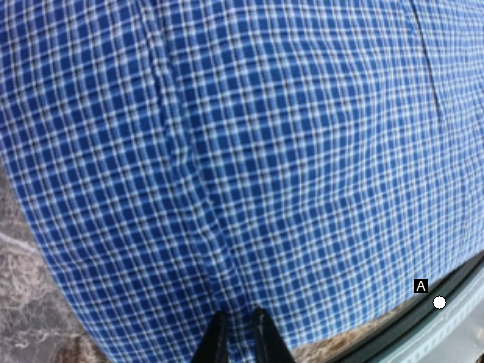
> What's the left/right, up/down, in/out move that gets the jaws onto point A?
Right 16.8 centimeters; down 6.8 centimeters; forward 3.9 centimeters.
